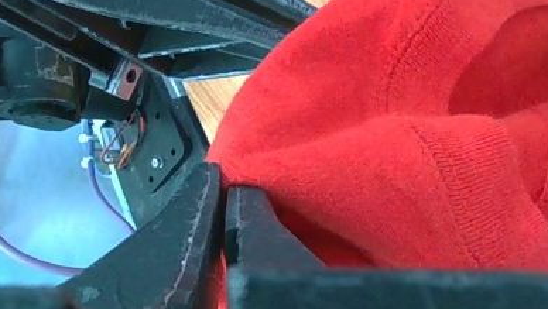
Give me the depth of the point at (x=432, y=134).
14 centimeters
Find the distance between the point at (x=455, y=140) and the camera.
14 centimeters
distance from camera to the point at (x=242, y=19)?
20 centimeters
Which of the point at (x=322, y=86) and the point at (x=23, y=74) is at the front, depth-wise?
the point at (x=322, y=86)
Please tell me the depth of the point at (x=312, y=177) as seen from the camera.
13 centimeters
I want to know how far the point at (x=274, y=110) is from the camera.
15 centimeters
